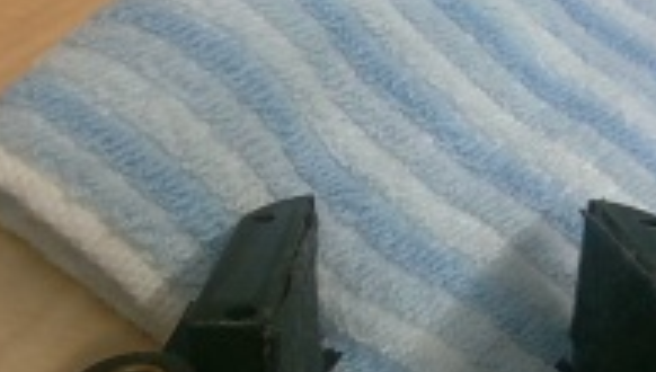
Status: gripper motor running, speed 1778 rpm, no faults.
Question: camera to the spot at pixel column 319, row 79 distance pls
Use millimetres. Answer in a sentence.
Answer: In this image, the depth of the spot at pixel column 319, row 79 is roughly 120 mm.

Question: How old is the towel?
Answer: I can't tell the towel's age from a photo.

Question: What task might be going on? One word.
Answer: Folding

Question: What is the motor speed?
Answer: 1778 rpm

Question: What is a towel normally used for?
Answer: It is normally used for drying or wiping things.

